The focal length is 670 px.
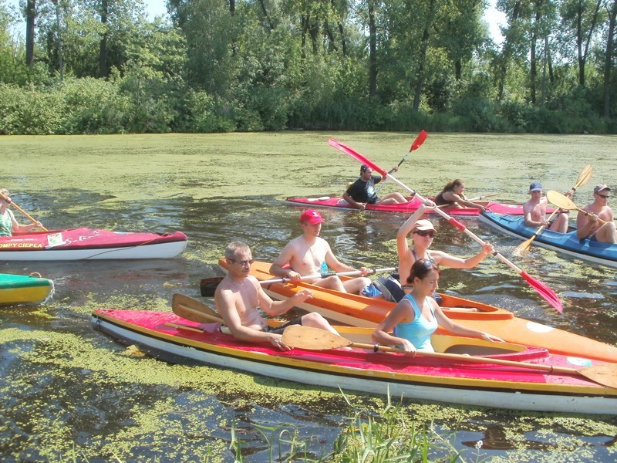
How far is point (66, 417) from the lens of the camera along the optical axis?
4023 mm

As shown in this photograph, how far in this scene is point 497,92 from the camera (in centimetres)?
3669

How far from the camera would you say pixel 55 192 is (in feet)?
40.7

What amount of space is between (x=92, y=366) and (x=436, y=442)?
249cm

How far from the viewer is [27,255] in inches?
304

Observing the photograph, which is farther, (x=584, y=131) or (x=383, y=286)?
(x=584, y=131)

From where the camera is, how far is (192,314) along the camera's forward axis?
5.03m

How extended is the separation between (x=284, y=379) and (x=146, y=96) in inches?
990

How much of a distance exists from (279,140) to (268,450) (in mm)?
21436

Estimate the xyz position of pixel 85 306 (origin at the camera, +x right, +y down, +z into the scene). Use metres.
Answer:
(-2.07, 0.70, 6.25)

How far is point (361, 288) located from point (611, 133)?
102ft

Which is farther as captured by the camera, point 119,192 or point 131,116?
point 131,116

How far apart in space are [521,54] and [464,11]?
3.91 metres

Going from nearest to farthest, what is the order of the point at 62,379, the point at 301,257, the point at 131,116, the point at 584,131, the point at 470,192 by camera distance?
the point at 62,379 → the point at 301,257 → the point at 470,192 → the point at 131,116 → the point at 584,131

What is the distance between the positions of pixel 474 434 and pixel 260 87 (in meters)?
28.8

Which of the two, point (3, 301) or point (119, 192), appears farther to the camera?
point (119, 192)

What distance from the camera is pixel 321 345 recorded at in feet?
14.3

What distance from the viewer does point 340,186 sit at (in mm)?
13633

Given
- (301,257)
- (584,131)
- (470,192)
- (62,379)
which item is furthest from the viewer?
(584,131)

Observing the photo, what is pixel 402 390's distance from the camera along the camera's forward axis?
417cm

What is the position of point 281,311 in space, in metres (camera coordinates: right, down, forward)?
(-0.19, 0.56, 4.76)

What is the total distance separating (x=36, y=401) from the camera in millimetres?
4230

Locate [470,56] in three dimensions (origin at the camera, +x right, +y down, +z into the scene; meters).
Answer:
(8.18, -8.81, 33.97)
